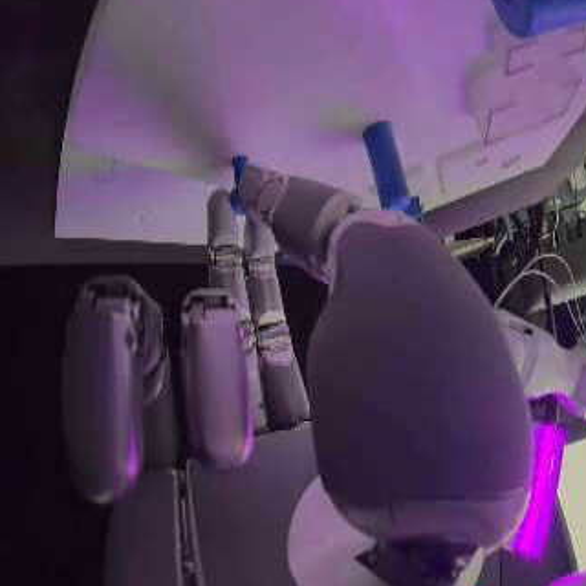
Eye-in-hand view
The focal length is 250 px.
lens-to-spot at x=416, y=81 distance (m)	0.10
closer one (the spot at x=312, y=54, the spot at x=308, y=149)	spot at x=312, y=54
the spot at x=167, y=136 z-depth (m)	0.10
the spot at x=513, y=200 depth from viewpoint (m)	0.38
